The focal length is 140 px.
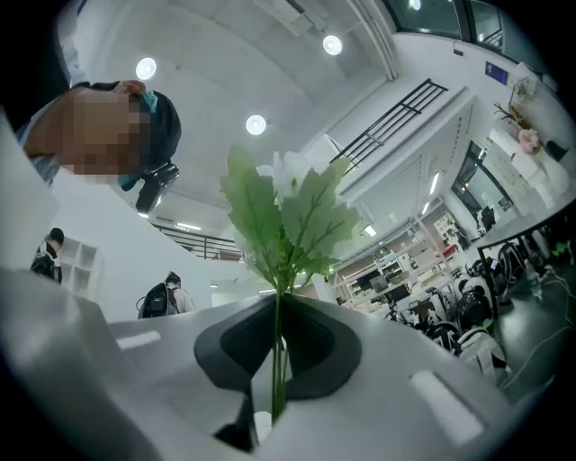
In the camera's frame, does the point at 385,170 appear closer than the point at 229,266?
Yes

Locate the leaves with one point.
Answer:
[288, 212]

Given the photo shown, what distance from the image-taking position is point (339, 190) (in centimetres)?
247.8

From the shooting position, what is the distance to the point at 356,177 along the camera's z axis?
226.4cm

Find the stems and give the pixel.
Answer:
(276, 358)

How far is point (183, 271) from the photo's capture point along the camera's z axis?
1702mm

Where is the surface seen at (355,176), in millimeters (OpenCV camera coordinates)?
(1289, -958, 2275)

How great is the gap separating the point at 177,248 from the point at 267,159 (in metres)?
3.733

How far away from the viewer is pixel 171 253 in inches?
67.27

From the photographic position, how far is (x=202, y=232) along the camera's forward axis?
652.3cm

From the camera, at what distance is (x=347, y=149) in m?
2.732

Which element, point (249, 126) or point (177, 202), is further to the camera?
point (177, 202)

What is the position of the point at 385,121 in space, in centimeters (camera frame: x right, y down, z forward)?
(225.5, -242.4, 220.1)

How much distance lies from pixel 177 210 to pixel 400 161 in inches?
293.95

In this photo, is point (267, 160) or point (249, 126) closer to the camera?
point (249, 126)

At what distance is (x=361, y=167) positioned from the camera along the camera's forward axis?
2220mm

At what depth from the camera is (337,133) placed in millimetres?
3216

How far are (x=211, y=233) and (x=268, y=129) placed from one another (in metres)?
5.764

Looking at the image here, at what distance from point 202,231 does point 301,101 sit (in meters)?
7.108
